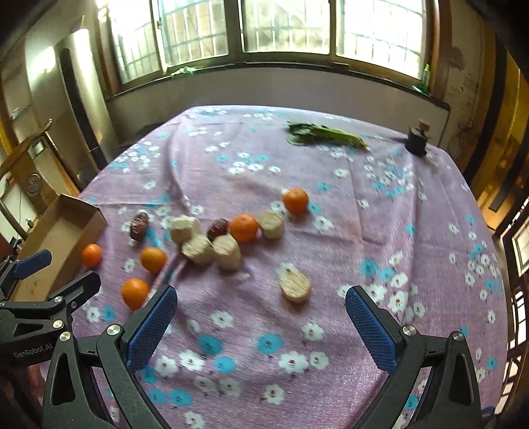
gripper aperture needed for the beige chunk seen at (x=226, y=250)? Write numbers in words.
one inch
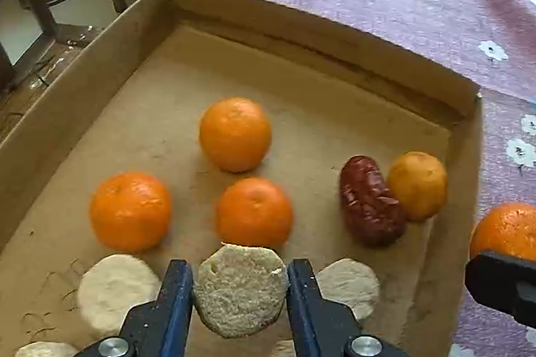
gripper aperture needed for the dark red date seen at (x=375, y=217)? Write numbers in words.
one inch
